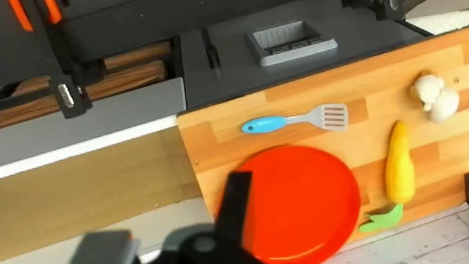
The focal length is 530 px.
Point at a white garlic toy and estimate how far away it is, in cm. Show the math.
Pixel: (438, 98)
Opposite edges: (422, 74), (451, 116)
Size in pixels = sqrt((451 - 422)^2 + (116 - 74)^2) = 51 px
Physical size ≈ 6.9 cm
Distance = focal length * physical size / size in pixels = 530 * 6.9 / 51 = 71.7 cm
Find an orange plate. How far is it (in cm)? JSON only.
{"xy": [302, 209], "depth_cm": 69.9}
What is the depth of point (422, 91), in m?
0.674
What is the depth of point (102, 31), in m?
0.429
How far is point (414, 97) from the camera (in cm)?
69.3
